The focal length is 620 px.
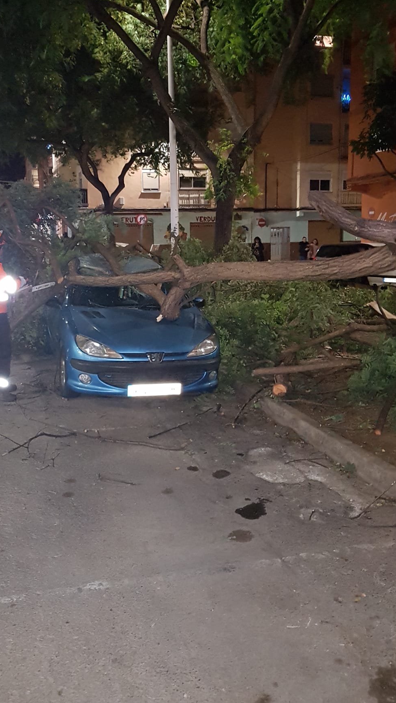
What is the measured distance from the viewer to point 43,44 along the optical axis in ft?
33.2

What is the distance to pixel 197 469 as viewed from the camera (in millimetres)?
5161

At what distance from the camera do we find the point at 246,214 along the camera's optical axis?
35.0 meters

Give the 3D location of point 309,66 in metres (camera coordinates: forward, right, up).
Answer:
(14.17, 2.57, 6.56)

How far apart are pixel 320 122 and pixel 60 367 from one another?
31599 millimetres

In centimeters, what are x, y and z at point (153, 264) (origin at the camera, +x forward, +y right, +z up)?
(814, -58, 115)

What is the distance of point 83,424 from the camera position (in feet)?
20.3

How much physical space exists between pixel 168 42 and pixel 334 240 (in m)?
26.8

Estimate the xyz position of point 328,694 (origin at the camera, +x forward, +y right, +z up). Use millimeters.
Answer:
(2646, 549, -1448)

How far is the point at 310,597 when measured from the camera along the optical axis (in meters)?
3.33

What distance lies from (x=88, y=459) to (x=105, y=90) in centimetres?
1463

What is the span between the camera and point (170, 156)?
43.4ft

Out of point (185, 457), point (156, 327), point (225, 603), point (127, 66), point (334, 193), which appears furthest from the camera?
point (334, 193)

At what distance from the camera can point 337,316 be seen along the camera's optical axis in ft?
23.8

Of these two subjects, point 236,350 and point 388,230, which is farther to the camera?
point 236,350

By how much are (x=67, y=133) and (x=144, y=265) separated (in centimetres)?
1277

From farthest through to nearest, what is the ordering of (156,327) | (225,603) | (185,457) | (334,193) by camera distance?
(334,193)
(156,327)
(185,457)
(225,603)

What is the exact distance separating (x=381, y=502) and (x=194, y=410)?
8.74ft

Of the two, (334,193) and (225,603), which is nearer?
(225,603)

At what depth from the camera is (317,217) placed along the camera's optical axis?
3547 cm

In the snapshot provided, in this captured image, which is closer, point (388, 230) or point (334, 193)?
point (388, 230)

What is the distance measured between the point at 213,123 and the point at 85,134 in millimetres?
4861

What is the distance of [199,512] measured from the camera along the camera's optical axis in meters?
4.37
